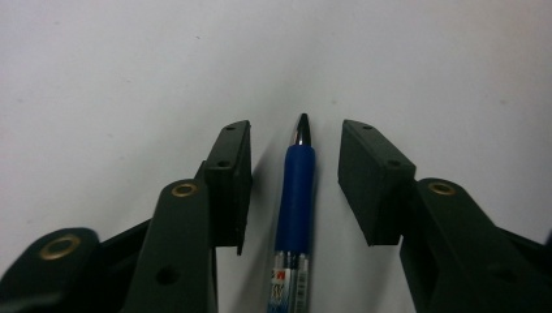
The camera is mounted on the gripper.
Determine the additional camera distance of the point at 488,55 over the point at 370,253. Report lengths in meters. 0.035 metres.
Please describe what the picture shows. The picture shows a blue pen lying on a pale surface between the dark jaws of a gripper.
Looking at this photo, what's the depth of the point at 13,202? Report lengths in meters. 0.106 metres.
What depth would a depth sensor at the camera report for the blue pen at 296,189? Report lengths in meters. 0.100 metres.
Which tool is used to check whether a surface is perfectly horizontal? A spirit level
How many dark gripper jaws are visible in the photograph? Two dark gripper jaws are visible.
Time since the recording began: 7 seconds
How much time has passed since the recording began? 7 seconds
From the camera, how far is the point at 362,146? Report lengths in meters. 0.082 metres.
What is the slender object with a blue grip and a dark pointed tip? It is a pen.
